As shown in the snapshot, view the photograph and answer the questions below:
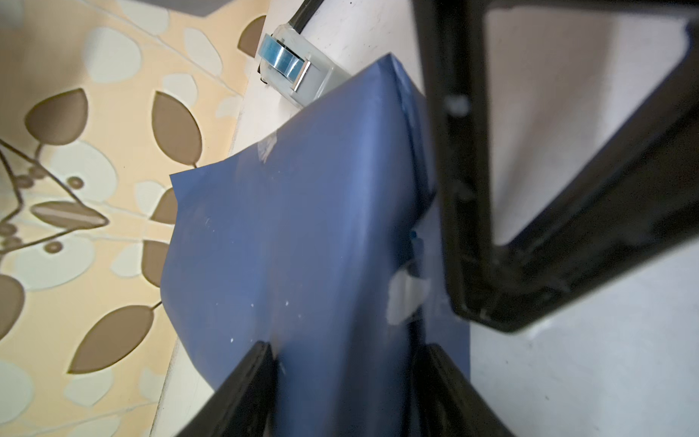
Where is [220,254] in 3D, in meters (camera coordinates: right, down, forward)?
(-0.076, 0.020, 0.150)

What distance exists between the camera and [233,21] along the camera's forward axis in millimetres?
483

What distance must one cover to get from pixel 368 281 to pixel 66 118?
0.511m

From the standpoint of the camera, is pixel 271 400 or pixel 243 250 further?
pixel 243 250

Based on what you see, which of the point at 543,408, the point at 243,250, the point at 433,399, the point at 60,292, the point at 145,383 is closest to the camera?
the point at 433,399

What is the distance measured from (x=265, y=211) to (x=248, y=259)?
0.024 metres

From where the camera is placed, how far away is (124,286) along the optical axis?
410mm

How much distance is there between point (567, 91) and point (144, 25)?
22.14 inches

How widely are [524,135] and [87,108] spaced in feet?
1.761

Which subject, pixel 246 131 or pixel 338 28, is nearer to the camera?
pixel 338 28

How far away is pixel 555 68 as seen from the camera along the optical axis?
0.386 feet

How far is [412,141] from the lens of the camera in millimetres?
83

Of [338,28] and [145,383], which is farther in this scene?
[145,383]

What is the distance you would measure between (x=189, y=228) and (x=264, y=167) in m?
0.104

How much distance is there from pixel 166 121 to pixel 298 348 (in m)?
0.493

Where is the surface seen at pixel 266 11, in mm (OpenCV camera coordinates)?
(-172, -400, 519)

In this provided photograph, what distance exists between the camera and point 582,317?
94 mm

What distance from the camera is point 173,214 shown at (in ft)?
1.464

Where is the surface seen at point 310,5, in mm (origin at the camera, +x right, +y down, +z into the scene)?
(-51, -257, 324)

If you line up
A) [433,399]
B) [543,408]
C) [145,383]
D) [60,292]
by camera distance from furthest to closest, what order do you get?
[145,383] → [60,292] → [543,408] → [433,399]

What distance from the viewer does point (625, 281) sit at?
0.088 metres

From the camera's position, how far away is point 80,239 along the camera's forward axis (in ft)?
1.223

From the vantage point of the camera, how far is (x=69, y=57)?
351 millimetres
